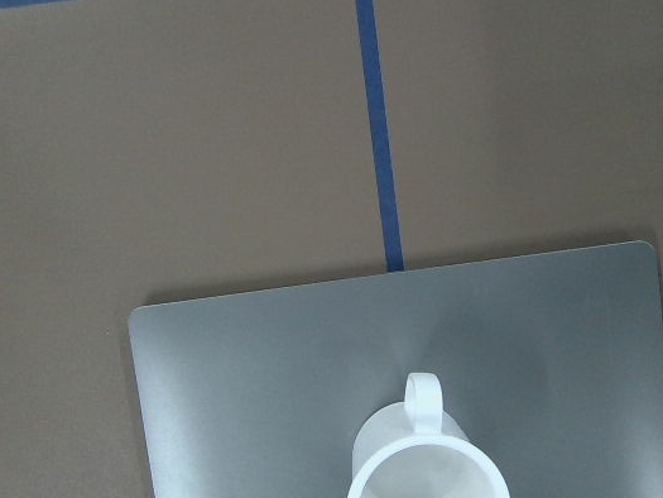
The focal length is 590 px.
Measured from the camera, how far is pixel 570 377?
34.8 centimetres

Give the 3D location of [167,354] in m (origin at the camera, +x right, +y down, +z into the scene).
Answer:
(-0.097, 0.063, 0.350)

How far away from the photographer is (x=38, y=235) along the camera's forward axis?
35.2 centimetres

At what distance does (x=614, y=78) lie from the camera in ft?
1.125

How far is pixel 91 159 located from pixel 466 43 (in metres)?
0.231

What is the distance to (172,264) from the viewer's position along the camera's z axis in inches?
13.86

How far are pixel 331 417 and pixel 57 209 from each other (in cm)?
20.4

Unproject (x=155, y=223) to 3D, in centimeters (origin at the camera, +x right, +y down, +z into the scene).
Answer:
(-10.4, -1.5, 35.1)

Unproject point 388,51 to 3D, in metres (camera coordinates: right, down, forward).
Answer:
(0.033, -0.116, 0.343)

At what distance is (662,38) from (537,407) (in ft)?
0.755

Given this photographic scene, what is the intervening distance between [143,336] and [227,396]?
0.201 feet

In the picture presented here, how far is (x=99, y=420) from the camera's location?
35.8 centimetres

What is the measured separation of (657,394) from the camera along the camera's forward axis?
34.8 centimetres

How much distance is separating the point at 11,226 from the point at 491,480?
0.304 meters

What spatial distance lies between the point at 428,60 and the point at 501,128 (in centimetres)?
5.9

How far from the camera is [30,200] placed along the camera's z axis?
350 mm

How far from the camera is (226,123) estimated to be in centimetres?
34.6

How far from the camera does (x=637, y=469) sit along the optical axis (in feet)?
1.138
